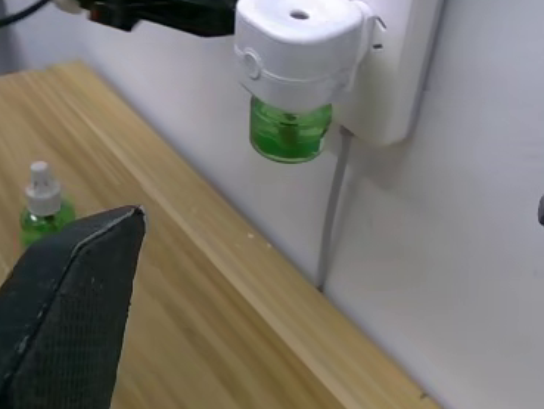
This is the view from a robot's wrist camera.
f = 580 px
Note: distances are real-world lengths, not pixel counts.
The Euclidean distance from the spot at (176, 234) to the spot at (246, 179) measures 7.7 centimetres.
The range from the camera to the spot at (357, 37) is 26.3 centimetres.
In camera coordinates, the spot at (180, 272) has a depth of 47.5 centimetres.
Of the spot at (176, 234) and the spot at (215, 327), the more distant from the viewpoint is the spot at (176, 234).
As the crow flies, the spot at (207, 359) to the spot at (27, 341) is 36.8 centimetres.
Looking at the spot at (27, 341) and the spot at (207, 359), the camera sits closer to the spot at (27, 341).
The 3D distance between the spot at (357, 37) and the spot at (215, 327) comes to 25.7 centimetres.
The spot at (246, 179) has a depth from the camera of 50.3 centimetres.
